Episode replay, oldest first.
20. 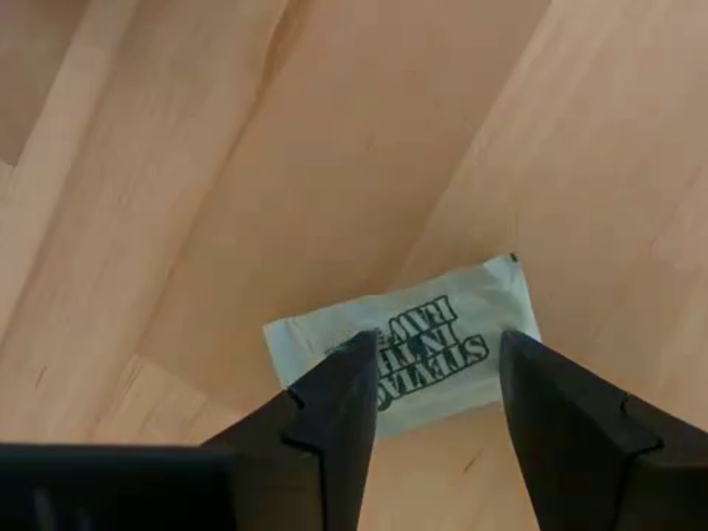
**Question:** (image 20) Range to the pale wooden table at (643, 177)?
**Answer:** roughly 10.6 cm

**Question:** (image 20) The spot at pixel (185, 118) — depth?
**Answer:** roughly 12.0 cm

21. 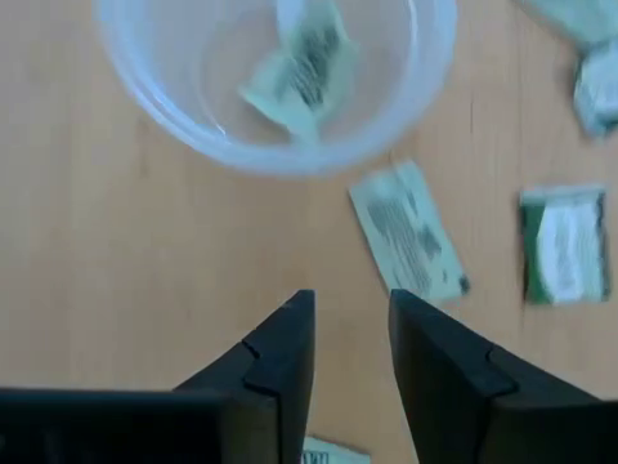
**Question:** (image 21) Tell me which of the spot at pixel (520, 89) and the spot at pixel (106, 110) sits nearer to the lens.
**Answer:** the spot at pixel (106, 110)

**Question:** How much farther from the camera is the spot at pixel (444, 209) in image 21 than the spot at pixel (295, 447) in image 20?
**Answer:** 12.2 cm

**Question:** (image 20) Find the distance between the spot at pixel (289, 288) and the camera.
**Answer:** roughly 11.9 cm

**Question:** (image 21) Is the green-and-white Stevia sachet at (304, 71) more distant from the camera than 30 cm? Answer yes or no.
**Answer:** no

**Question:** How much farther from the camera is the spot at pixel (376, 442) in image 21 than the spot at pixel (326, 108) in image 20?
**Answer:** 5.3 cm

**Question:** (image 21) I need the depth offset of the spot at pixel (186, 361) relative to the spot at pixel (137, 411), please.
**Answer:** roughly 12.6 cm

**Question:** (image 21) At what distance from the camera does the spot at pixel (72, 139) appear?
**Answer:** roughly 16.1 cm

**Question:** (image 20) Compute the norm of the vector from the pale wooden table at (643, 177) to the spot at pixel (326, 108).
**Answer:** roughly 7.6 cm

